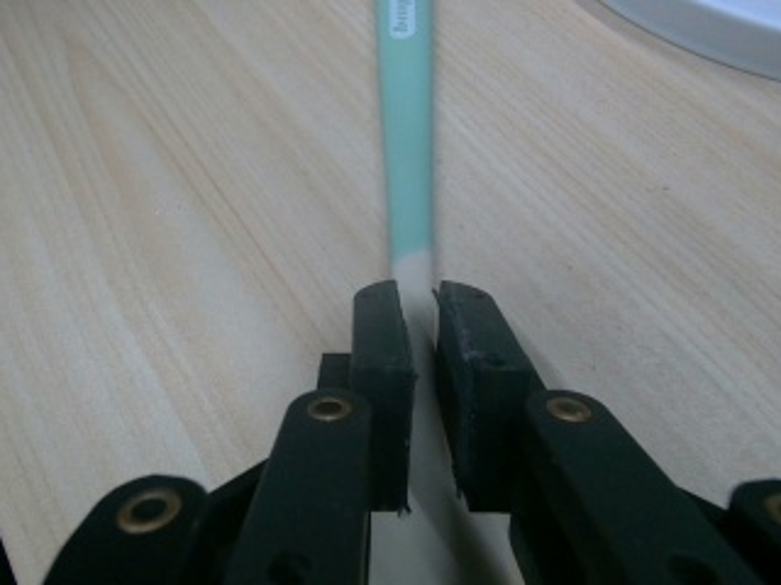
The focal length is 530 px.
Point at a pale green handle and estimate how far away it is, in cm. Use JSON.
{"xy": [401, 140], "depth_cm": 13.3}
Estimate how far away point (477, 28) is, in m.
0.147
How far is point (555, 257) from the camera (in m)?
0.120
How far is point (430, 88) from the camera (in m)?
0.140
